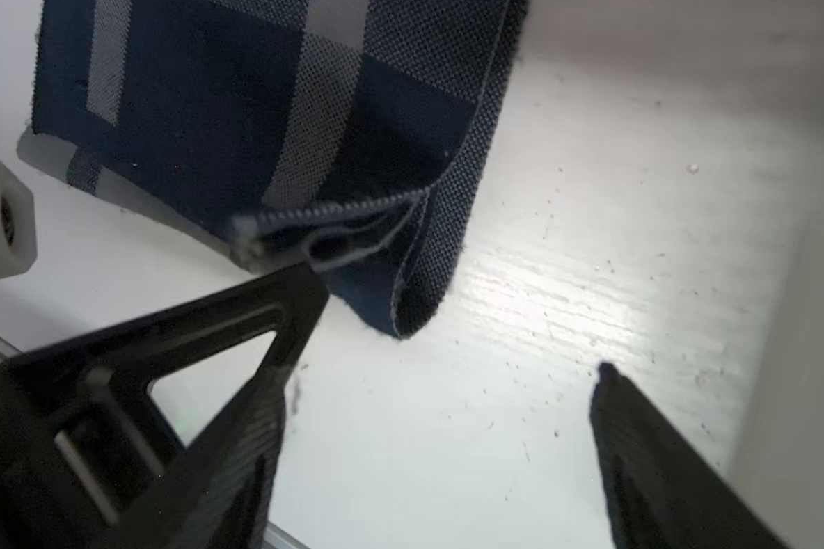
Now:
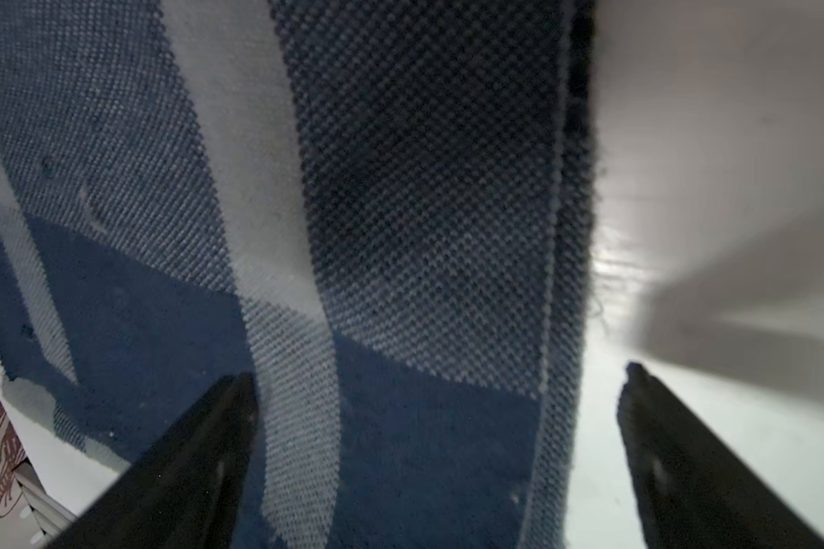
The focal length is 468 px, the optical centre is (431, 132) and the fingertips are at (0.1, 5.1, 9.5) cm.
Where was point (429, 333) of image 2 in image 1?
[426, 52]
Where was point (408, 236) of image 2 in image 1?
out of view
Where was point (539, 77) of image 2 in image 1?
out of view
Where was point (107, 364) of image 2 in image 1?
[153, 103]
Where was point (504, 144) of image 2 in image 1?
out of view
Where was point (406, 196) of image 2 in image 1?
out of view
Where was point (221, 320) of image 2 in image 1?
[283, 51]
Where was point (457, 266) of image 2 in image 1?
[451, 16]
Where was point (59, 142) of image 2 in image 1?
out of view
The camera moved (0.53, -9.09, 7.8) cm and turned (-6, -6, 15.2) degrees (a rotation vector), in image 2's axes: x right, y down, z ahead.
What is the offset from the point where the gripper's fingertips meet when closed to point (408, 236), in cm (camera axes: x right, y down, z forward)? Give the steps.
Same point in image 1: out of view, so can't triangulate
Depth by eye ≈ 10.6 cm
Right of the camera ≈ -0.5 cm
Down from the camera ≈ 2.2 cm
From the fingertips = (right, down, depth) - fingertips = (-0.5, 2.2, 10.6) - (0.1, 5.1, 9.5) = (-0.6, -2.9, 1.1) cm
Would the fingertips close on that exact spot? no
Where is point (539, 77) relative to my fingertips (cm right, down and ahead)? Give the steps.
Same point in image 1: out of view, so can't triangulate
Depth by eye ≈ 8.7 cm
Right of the camera = (x - centre x) · depth / focal length = (539 - 431) · 8.7 / 468 = 2.0 cm
Down from the camera = (y - centre y) · depth / focal length = (77 - 132) · 8.7 / 468 = -1.0 cm
From the fingertips = (right, down, depth) - fingertips = (2.0, -1.0, 8.7) - (0.1, 5.1, 9.5) = (1.9, -6.1, -0.8) cm
Would the fingertips close on that exact spot? no
